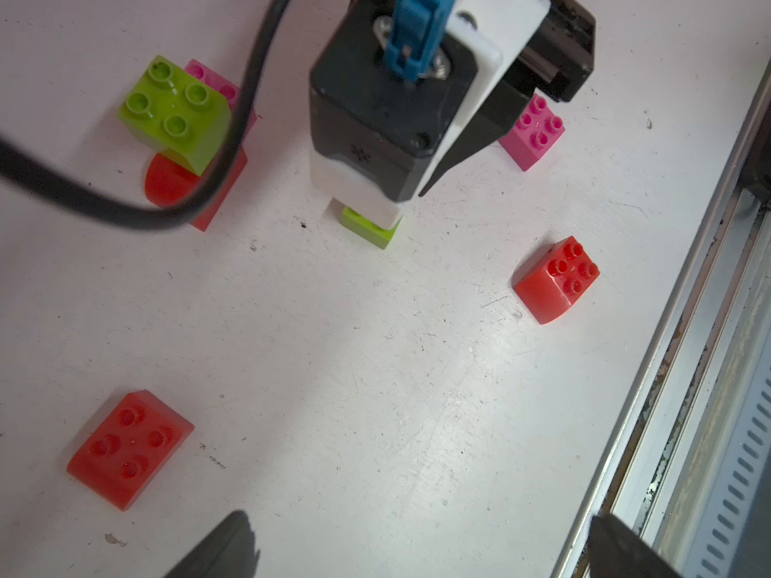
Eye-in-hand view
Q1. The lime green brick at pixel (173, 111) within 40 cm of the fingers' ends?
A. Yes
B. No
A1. A

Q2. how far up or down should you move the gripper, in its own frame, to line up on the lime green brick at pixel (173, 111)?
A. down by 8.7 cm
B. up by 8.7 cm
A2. B

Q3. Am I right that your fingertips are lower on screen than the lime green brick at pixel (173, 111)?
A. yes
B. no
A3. A

